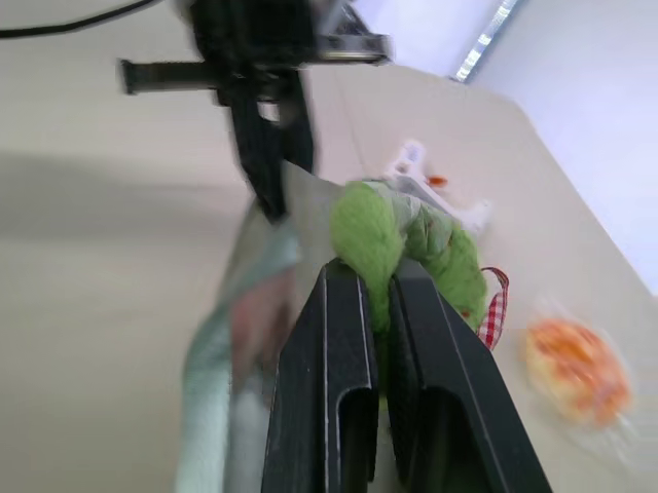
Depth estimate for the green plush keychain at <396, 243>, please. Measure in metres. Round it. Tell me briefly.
About 0.08 m.
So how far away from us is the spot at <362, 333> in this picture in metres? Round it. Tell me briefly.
Depth: 0.07 m.
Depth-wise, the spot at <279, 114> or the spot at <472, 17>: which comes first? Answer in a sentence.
The spot at <279, 114> is in front.
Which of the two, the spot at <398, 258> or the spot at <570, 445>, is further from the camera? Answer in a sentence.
The spot at <570, 445> is deeper.
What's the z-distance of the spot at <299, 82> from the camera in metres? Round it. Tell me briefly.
Approximately 0.18 m.
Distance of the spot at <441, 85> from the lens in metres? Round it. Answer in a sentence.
I'd estimate 0.76 m.
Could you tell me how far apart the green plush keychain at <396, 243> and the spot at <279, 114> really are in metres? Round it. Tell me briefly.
Straight line: 0.13 m.
